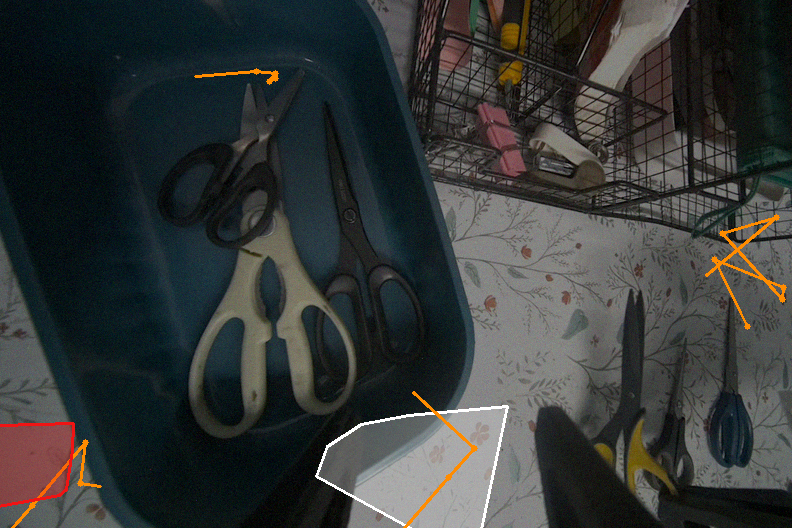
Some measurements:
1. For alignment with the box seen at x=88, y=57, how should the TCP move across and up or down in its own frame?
182 millimetres to the left, 94 millimetres up
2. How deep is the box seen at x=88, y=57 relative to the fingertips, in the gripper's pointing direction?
123 millimetres
